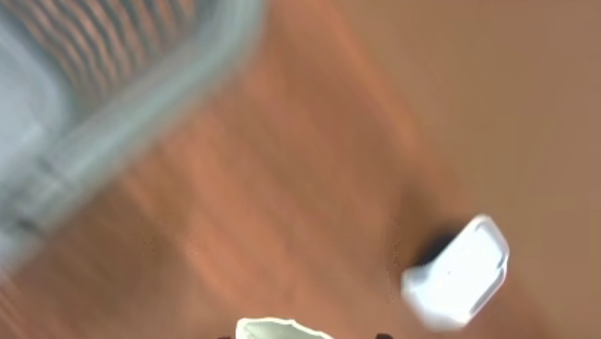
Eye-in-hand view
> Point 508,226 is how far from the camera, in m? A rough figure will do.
0.71 m
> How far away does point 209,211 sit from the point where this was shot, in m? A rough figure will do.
0.52 m
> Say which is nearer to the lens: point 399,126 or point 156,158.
Point 156,158
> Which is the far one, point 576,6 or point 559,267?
Point 559,267
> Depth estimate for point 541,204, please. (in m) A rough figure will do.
0.65 m
